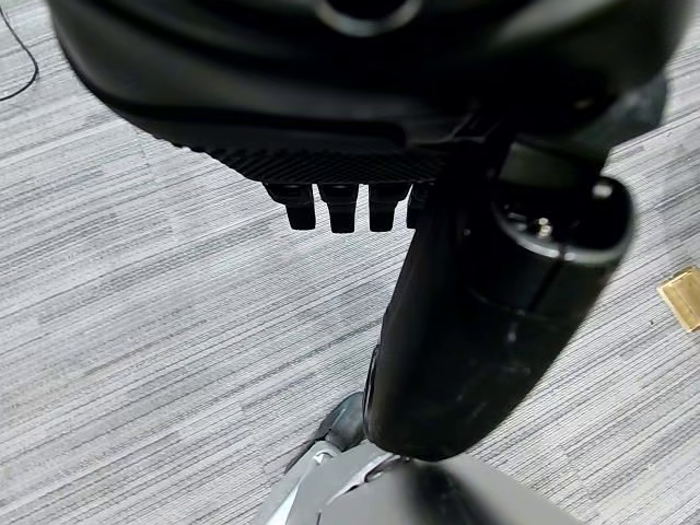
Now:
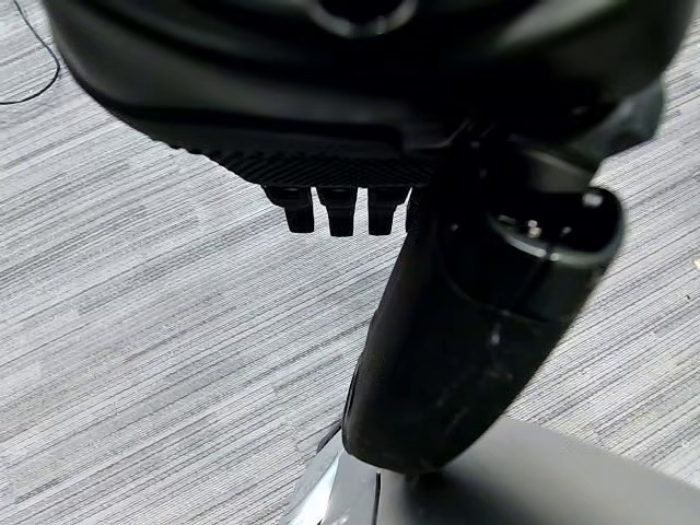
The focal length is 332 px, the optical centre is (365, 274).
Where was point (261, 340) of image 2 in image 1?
[231, 356]
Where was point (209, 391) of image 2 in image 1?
[172, 408]
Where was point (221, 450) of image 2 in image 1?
[182, 471]
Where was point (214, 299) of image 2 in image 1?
[184, 311]
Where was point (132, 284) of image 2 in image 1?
[98, 294]
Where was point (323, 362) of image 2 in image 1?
[294, 380]
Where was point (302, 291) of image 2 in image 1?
[276, 306]
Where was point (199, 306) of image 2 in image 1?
[167, 319]
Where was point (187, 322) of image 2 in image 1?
[153, 334]
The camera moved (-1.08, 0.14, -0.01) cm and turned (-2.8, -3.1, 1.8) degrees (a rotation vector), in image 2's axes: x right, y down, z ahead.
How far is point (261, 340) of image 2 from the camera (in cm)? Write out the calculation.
Same point in image 1: (231, 356)
Lens distortion: small
Without the rotation = (231, 356) rotated by (2.8, 3.1, -1.8) degrees = (255, 341)
Parallax in x = 255 - 261 = -6 px, too small to triangulate
Estimated depth ≈ 62.0 cm
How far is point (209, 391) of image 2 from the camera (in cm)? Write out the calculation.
Same point in image 1: (172, 408)
Lens distortion: small
Without the rotation = (172, 408) rotated by (2.8, 3.1, -1.8) degrees = (202, 391)
Parallax in x = 202 - 209 = -7 px, too small to triangulate
Estimated depth ≈ 60.2 cm
